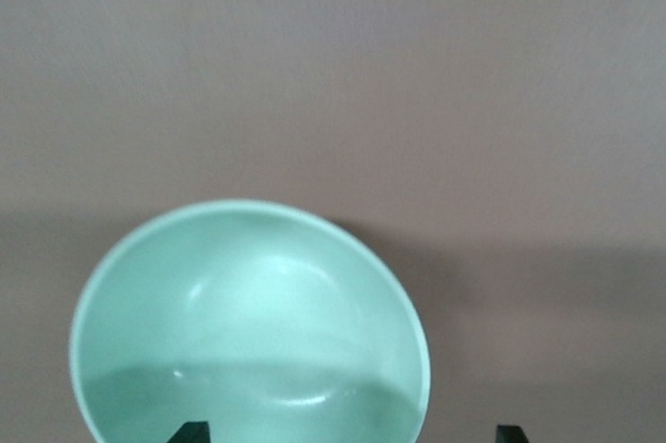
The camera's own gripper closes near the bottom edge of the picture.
1. Which way is the green bowl at pixel (248, 318), left or right of the gripper jaws?
[1] left [2] right
1
2. Given the wrist camera frame, should the end effector be moved up or down to point directly at the green bowl at pixel (248, 318)?
[1] down [2] up
2
